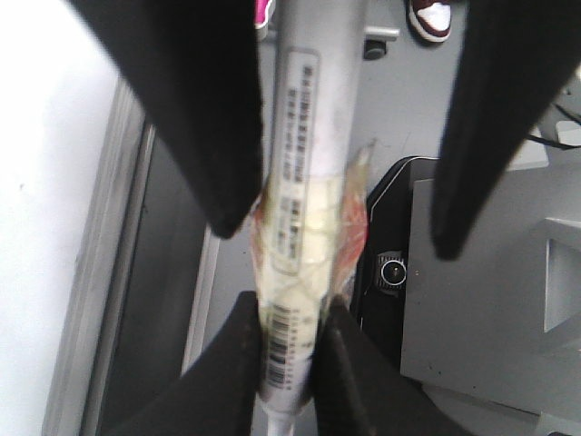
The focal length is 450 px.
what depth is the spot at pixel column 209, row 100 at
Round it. 0.08 meters
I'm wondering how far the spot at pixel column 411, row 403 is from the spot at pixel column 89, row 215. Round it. 0.23 meters
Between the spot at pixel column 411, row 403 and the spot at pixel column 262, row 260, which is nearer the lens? the spot at pixel column 411, row 403
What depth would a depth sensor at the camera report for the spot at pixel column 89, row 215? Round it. 0.26 meters
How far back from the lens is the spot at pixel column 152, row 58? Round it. 0.07 meters
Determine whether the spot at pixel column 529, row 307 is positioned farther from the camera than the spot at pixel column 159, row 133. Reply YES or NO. YES
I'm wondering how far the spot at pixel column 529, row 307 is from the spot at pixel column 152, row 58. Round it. 0.58 meters
